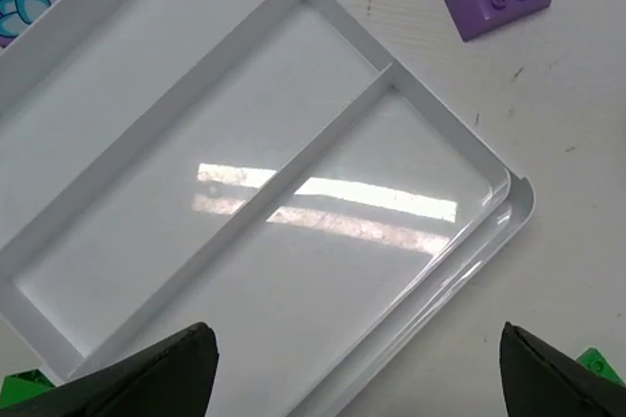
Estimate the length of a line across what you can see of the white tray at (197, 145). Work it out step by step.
Physical span ≈ 28.6 cm
Edges: (32, 25), (379, 367)
Span in the image = √((379 − 32)² + (367 − 25)²) = 487 px
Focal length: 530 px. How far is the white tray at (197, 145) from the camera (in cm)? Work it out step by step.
Distance from the camera = focal length × physical span ÷ span in the image = 530 × 28.6 ÷ 487 = 31.1 cm
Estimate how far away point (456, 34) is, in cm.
34.3
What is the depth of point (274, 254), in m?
0.331
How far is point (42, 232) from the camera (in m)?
0.325
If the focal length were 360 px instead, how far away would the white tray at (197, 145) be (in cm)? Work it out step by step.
Distance from the camera = focal length × physical span ÷ span in the image = 360 × 28.6 ÷ 487 = 21.1 cm
